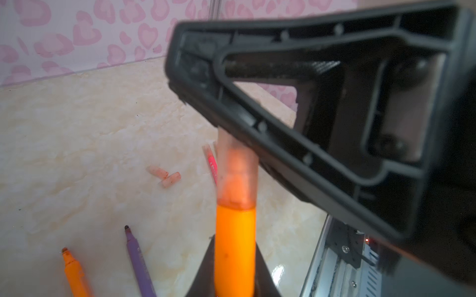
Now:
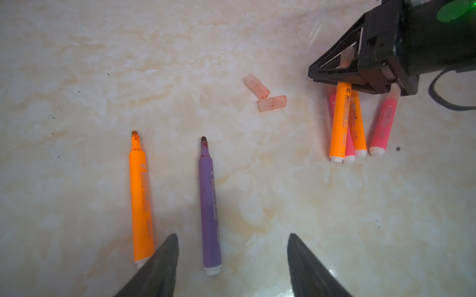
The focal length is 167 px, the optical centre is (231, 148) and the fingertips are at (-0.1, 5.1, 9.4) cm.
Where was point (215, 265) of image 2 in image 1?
out of view
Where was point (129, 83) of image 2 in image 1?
[44, 209]
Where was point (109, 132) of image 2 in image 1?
[37, 259]
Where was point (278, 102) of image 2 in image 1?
[175, 177]
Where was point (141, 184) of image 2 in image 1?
[83, 286]
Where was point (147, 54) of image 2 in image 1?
[56, 176]
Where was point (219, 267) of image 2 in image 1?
out of view
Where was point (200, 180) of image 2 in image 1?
[131, 259]
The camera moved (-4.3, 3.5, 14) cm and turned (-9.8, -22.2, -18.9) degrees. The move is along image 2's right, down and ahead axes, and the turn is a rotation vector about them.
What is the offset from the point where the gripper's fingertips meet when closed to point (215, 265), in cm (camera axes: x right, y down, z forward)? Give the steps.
Same point in image 1: out of view, so can't triangulate
Depth ≈ 14.1 cm
Right of the camera ≈ -1.4 cm
Down from the camera ≈ 9.3 cm
From the fingertips = (right, down, depth) - fingertips = (-1.4, 9.3, 14.1) - (-0.1, 5.1, 9.4) = (-1.3, 4.2, 4.7) cm
Between the fingers? no
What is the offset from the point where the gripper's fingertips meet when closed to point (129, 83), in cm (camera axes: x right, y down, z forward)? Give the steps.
Same point in image 1: (44, 209)
Lens distortion: small, but non-square pixels can throw off triangulation
Depth ≈ 21.6 cm
Right of the camera ≈ -13.3 cm
Down from the camera ≈ -7.9 cm
From the fingertips = (right, down, depth) - fingertips = (-13.3, -7.9, 21.6) - (-0.1, 5.1, 9.4) = (-13.2, -13.0, 12.2) cm
Between the fingers? no
